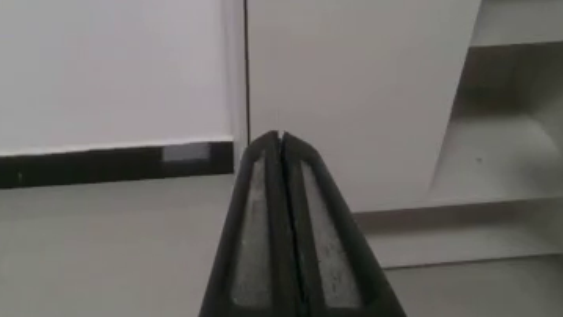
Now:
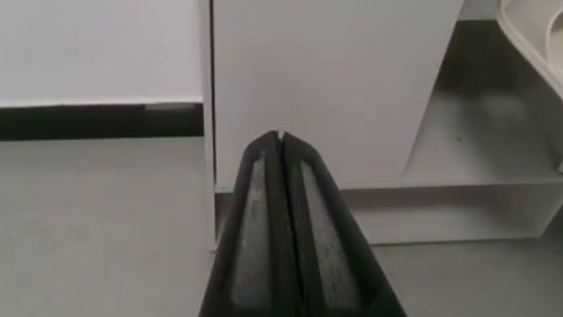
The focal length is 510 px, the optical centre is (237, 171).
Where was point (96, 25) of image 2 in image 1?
[130, 73]
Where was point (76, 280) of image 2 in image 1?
[118, 312]
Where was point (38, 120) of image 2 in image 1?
[76, 163]
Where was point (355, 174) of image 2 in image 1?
[380, 196]
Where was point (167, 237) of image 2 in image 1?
[203, 268]
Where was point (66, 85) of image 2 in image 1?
[102, 130]
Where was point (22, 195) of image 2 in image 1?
[63, 235]
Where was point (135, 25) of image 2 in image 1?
[166, 71]
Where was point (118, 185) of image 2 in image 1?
[153, 222]
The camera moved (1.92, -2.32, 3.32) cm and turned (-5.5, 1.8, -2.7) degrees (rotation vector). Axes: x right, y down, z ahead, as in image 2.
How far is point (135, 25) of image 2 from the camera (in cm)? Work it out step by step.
In image 1: (166, 71)
Lens distortion: small
With the camera's turn undone = (166, 71) rotated by (5.5, -1.8, 2.7) degrees = (154, 15)
Disparity in x = 154 − 135 = 19 px
Pixels from centre = 154 − 237 = -83 px
Depth = (focal length × move right − pixels from centre × move ahead) / disparity = (510 × 1.92 − (-83) × 3.32) / 19 = (979.2 − (-275.56)) / 19 = 1254.76 / 19 = 66.0 cm
